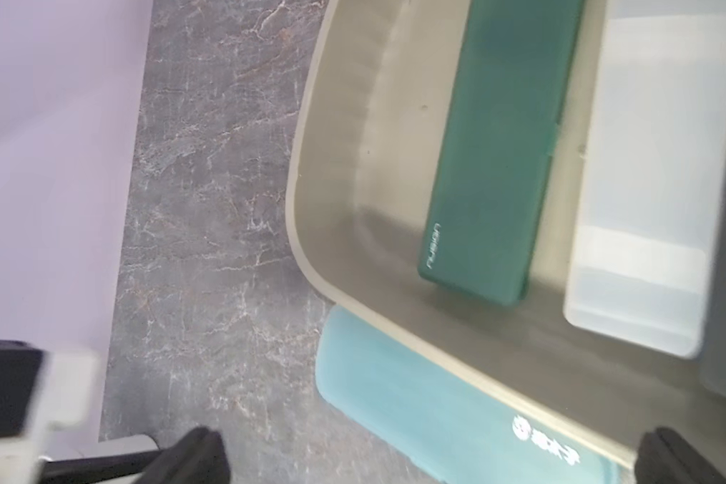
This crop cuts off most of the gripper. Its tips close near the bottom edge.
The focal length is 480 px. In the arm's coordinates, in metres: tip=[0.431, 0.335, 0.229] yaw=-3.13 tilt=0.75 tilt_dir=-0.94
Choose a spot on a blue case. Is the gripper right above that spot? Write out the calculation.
Blue case: at (510, 463)
Spot straight below the gripper: (594, 330)
Error right in the image ~ -0.053 m
Error up in the image ~ -0.078 m
Image right, in the arm's axes = (cos(yaw), sin(yaw)) = (cos(-3.13), sin(-3.13)) = (-1.000, -0.012)
Image up, in the arm's axes = (-sin(yaw), cos(yaw)) = (0.012, -1.000)
Move = error right * image right + error up * image up = -0.053 * (-1.000, -0.012) + (-0.078) * (0.012, -1.000) = (0.052, 0.079) m
New position = tip + move = (0.431, 0.335) + (0.052, 0.079) = (0.483, 0.414) m
Length of the move = sqrt(0.052**2 + 0.079**2) = 0.095 m
Lined up (within 0.02 m)? 0.095 >= 0.02, so no
